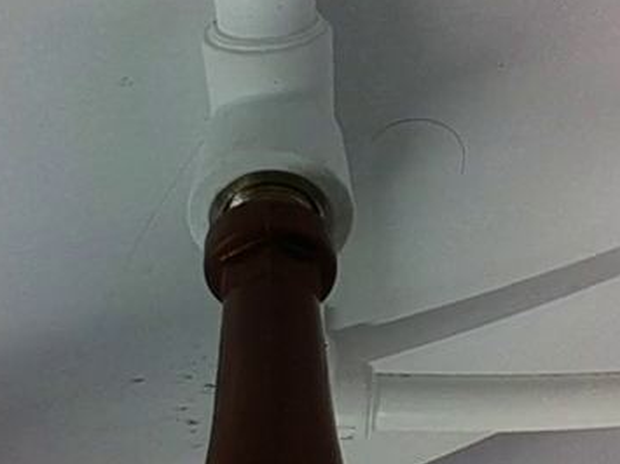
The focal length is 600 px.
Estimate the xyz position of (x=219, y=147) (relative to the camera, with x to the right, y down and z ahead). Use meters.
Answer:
(-0.020, -0.019, 0.131)

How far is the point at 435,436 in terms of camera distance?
1.186ft

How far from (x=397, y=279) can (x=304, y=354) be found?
15.7cm

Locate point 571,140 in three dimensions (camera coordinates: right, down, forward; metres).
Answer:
(0.113, -0.038, 0.241)

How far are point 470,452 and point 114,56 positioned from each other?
1.203 ft

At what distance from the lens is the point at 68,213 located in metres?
0.177

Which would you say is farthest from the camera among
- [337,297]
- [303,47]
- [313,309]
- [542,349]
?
[542,349]

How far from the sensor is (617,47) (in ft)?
0.721

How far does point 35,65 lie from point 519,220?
20.6cm

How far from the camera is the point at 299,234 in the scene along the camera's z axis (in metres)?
0.116

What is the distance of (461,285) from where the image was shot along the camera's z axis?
0.890 feet

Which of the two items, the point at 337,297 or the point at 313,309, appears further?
the point at 337,297

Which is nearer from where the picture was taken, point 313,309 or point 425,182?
point 313,309

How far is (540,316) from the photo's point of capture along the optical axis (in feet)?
1.043

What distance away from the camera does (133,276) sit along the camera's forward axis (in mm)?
200

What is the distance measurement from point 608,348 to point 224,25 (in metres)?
0.367

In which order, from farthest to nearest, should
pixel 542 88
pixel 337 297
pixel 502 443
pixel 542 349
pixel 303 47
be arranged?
1. pixel 502 443
2. pixel 542 349
3. pixel 337 297
4. pixel 542 88
5. pixel 303 47

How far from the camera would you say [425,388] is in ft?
0.754

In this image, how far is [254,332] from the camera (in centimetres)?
10.0

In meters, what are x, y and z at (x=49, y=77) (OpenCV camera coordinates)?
(-0.070, -0.042, 0.149)

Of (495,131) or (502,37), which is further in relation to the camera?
(495,131)

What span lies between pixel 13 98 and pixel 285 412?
11.7 centimetres
